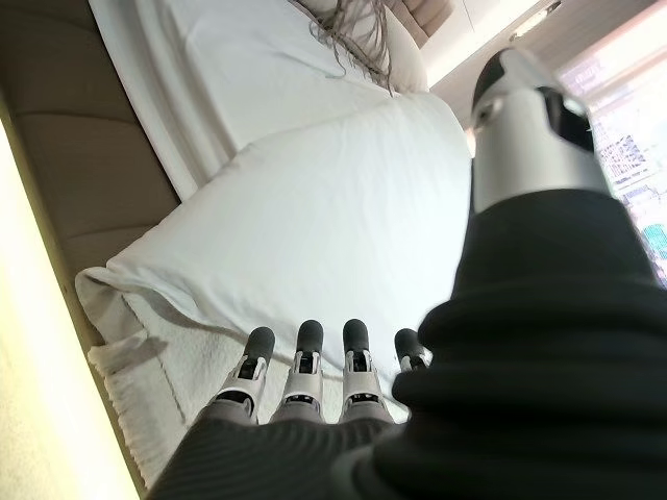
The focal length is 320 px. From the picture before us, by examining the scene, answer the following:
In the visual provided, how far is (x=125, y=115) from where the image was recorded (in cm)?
57.7

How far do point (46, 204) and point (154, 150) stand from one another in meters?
0.20

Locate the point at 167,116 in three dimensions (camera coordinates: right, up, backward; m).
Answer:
(-0.285, 0.244, -0.580)

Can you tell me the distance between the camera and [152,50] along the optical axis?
23.01 inches

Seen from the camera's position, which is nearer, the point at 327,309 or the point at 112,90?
the point at 327,309

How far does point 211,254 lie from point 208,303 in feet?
0.20

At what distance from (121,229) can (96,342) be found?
168 millimetres

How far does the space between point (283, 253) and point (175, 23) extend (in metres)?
0.49

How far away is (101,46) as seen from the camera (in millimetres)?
600

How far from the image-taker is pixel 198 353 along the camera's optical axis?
389 millimetres

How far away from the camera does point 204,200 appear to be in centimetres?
39.6

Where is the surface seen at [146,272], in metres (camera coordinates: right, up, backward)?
(-0.220, -0.027, -0.392)

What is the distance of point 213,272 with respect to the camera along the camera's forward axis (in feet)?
1.25

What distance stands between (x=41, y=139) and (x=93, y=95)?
13.2 cm

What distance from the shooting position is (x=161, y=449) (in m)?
0.38

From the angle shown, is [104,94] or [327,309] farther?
[104,94]

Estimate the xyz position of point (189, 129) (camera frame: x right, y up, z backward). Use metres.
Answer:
(-0.238, 0.212, -0.560)

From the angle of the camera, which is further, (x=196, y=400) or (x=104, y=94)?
(x=104, y=94)

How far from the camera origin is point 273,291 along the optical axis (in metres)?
0.38

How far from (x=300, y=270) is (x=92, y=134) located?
0.43 meters

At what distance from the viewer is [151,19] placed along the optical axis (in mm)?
584
